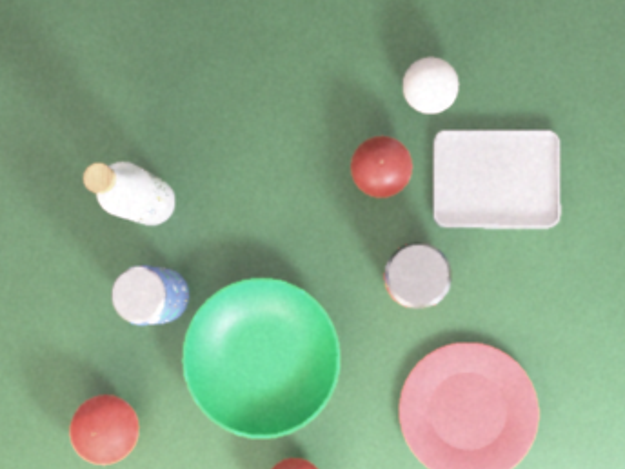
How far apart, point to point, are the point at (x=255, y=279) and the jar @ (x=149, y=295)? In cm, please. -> Looks like 14.0 centimetres.
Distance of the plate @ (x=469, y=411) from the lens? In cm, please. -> 114.5 centimetres.
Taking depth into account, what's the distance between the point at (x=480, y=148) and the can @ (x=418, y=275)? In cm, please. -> Just about 20.9 centimetres.
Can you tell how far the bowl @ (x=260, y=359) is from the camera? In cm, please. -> That's 116.7 centimetres.
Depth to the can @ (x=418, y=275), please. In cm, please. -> Close to 105.5 centimetres.
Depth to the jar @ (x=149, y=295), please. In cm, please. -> Approximately 105.5 centimetres.
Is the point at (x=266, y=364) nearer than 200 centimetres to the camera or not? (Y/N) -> Y
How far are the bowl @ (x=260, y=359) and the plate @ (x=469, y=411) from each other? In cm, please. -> approx 26.1 centimetres
